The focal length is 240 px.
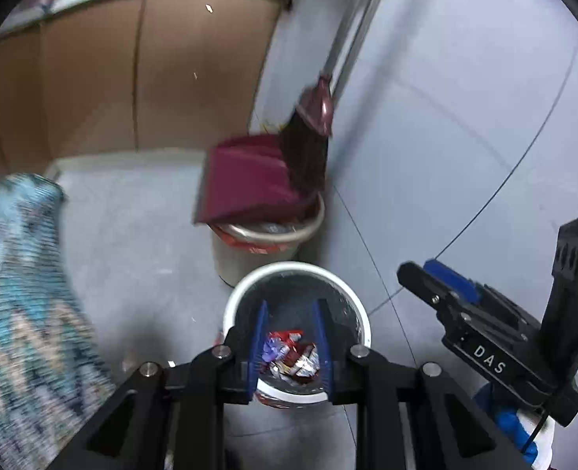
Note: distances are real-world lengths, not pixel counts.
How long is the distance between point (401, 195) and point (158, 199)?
2.609 ft

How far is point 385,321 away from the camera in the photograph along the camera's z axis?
16.32 inches

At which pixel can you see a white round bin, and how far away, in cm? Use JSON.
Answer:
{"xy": [357, 304], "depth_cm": 41.9}

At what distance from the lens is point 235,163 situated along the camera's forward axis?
1.742 feet

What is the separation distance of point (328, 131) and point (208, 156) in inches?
12.55

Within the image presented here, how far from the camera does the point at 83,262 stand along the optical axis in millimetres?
548

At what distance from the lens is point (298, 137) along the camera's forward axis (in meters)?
0.448

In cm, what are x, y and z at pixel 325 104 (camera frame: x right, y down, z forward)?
(5.9, -21.3, 35.2)

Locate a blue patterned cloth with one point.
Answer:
(22, 292)

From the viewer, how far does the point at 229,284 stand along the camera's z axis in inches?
25.47

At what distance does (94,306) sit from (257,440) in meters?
0.552

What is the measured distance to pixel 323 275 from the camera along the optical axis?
17.39 inches

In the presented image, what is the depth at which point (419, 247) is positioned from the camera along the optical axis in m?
0.347

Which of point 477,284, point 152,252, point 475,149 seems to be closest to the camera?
point 477,284

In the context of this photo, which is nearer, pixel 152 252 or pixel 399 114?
pixel 399 114

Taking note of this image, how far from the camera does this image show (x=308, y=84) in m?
0.612

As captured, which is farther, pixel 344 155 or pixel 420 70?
pixel 344 155

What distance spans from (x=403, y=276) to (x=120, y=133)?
102.5cm

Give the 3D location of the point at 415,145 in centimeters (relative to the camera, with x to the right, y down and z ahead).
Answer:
(20.8, -14.9, 34.1)
